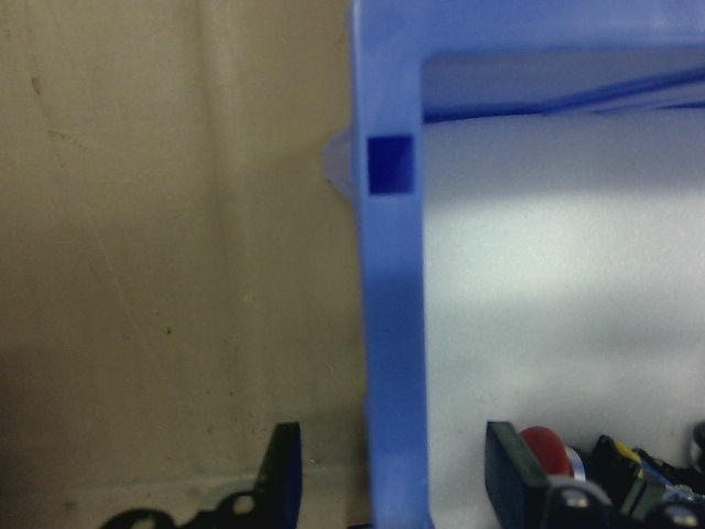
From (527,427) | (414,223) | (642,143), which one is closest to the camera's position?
(414,223)

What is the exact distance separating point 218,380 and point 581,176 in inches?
7.16

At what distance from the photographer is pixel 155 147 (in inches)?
8.41

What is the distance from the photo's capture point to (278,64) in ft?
0.695

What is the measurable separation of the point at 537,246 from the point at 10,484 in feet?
0.863

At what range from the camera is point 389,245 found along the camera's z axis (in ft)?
0.307

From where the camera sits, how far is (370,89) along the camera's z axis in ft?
0.277

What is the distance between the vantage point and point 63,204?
0.214 m

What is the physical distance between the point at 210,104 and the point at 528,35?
0.158m

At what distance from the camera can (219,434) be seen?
0.243m

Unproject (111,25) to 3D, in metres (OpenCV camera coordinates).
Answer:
(-0.098, -0.095, 0.203)

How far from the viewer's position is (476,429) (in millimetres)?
228

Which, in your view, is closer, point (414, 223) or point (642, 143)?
point (414, 223)

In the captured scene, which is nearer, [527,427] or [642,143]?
[642,143]

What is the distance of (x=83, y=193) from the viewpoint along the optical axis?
21.4 cm

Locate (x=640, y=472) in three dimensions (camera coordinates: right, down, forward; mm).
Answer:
(113, 83, 201)

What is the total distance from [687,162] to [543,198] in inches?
2.46

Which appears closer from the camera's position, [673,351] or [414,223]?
[414,223]

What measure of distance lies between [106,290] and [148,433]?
71 mm

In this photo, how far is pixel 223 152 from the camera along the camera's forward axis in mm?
217

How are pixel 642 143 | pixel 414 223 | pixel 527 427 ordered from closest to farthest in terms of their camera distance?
1. pixel 414 223
2. pixel 642 143
3. pixel 527 427

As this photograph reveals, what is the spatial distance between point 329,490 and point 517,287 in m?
0.138

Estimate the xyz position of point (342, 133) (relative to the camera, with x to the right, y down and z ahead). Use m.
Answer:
(-0.006, -0.055, 0.214)
